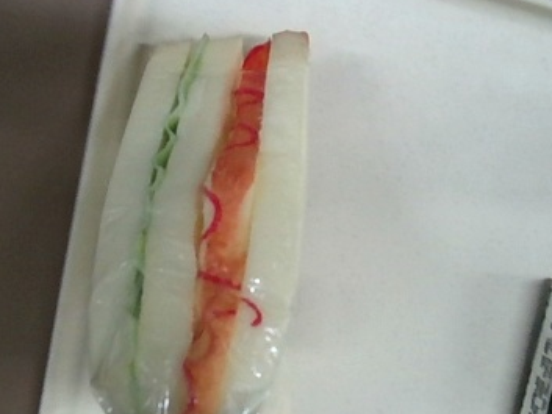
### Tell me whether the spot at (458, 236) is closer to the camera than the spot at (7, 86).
No

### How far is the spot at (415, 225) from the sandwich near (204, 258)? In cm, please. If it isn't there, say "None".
11.6 centimeters

